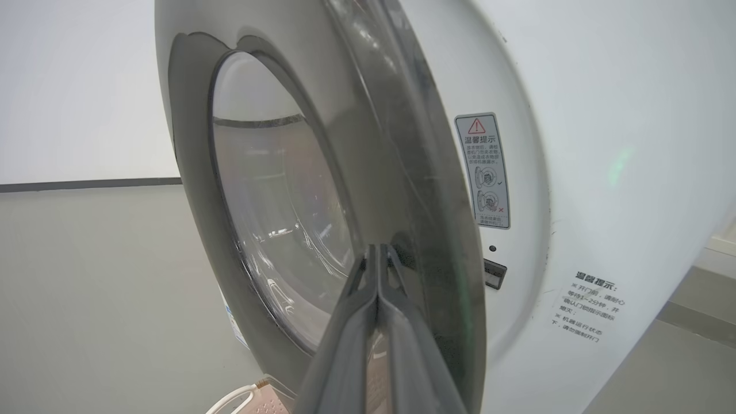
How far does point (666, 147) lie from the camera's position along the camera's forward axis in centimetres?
13.1

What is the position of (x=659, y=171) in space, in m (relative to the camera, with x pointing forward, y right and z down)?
(0.137, 0.149, -0.031)

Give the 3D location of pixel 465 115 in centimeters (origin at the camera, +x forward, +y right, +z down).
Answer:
(20.1, 7.1, -8.4)

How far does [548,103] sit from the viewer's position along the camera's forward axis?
168 mm

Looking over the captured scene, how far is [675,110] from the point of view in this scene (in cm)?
12.2

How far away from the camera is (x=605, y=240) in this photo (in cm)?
17.4

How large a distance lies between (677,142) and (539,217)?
82mm

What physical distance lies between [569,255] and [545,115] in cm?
9.6

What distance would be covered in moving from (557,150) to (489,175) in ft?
0.148

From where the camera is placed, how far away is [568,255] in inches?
7.65

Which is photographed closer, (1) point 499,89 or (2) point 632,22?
(2) point 632,22

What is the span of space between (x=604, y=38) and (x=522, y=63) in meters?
0.043

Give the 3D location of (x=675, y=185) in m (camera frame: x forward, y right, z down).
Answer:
(0.133, 0.154, -0.023)

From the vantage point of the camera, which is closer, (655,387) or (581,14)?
(581,14)

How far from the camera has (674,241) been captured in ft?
0.463

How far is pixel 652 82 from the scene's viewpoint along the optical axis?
0.409ft

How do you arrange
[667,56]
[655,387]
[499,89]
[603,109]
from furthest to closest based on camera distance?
[655,387] > [499,89] > [603,109] > [667,56]

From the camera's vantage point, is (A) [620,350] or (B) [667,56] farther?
(A) [620,350]

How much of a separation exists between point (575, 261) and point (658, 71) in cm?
11.9

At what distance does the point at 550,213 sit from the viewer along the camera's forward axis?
7.56 inches

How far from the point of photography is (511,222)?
210 mm

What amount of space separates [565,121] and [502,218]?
0.075m

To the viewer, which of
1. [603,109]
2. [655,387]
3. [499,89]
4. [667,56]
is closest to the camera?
[667,56]
